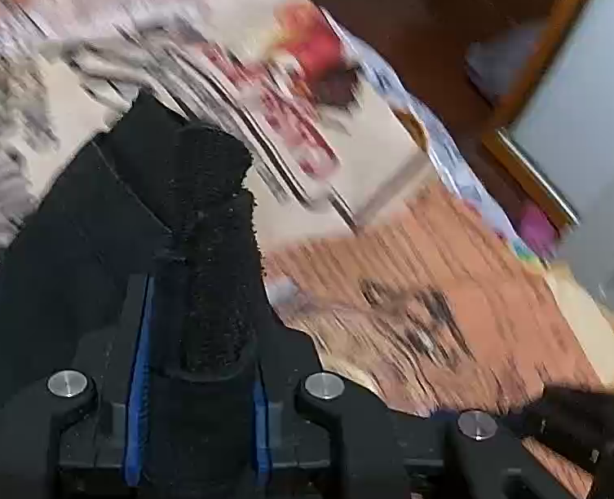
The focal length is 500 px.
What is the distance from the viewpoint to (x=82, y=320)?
163 mm

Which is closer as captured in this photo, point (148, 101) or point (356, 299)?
point (148, 101)

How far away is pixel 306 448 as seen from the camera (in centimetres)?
7.4

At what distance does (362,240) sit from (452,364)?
0.424 feet

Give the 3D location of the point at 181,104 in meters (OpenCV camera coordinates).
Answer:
(-0.096, -0.112, 0.370)

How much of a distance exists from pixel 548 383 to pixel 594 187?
112.6 centimetres

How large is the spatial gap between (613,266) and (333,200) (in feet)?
2.766

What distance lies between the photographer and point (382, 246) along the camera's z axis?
40.6cm

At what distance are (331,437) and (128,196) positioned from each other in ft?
0.434

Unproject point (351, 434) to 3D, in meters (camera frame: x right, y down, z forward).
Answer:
(0.008, 0.028, 0.072)

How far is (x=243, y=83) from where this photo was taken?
16.20 inches

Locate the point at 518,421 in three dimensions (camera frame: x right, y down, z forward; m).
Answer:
(0.105, 0.086, 0.221)

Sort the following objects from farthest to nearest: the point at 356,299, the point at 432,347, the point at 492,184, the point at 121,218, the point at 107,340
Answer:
1. the point at 492,184
2. the point at 356,299
3. the point at 432,347
4. the point at 121,218
5. the point at 107,340

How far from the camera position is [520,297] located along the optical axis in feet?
1.304

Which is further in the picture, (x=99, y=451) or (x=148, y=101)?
(x=148, y=101)

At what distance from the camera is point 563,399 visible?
0.220 meters

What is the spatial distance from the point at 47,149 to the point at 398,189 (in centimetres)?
29.4

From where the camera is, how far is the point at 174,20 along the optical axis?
0.495m

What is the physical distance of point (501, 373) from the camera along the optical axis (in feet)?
1.195

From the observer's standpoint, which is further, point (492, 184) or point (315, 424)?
point (492, 184)

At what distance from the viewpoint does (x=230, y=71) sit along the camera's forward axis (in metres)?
0.412

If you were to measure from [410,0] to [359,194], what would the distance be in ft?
6.925

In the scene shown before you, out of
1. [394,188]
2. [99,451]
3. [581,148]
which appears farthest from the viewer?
[581,148]
